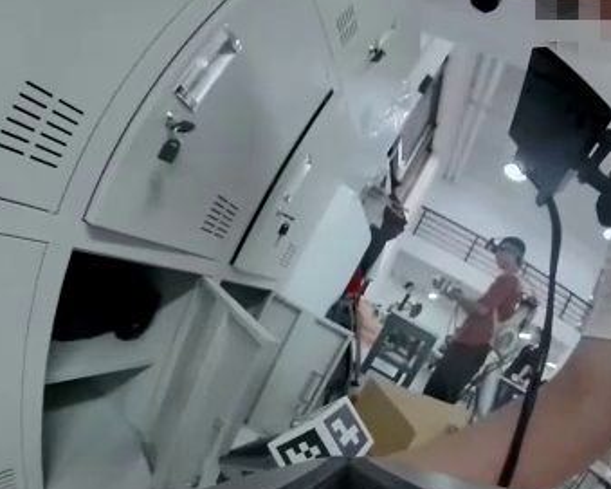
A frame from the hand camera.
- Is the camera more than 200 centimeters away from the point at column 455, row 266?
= Yes.
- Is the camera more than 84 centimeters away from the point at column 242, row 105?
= No.
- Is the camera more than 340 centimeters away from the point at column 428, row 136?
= Yes.
